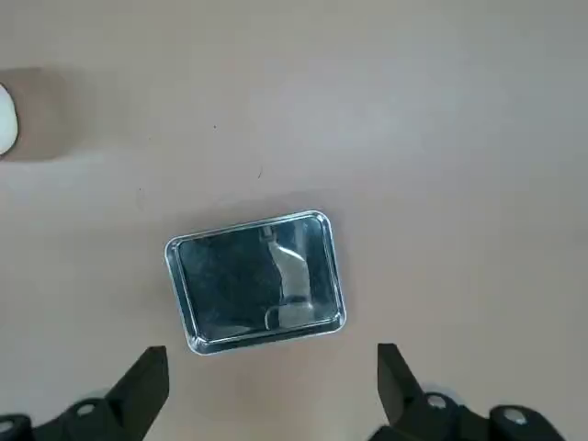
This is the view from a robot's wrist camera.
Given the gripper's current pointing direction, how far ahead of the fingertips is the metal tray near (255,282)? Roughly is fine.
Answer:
42 centimetres
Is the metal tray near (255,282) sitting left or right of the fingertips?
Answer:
left
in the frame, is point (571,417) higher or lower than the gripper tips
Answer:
lower
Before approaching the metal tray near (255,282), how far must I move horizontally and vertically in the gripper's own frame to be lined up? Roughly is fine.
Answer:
left by 6 centimetres, down by 9 centimetres
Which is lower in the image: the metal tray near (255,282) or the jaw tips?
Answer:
the jaw tips
